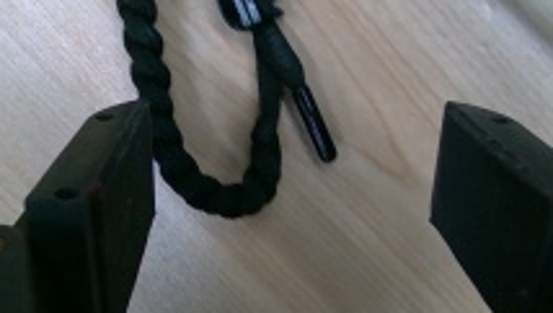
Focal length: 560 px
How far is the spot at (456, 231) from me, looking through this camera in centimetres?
around 9.3cm
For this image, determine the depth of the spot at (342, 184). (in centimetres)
around 13.3cm
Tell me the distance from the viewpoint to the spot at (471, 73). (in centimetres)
around 12.7cm
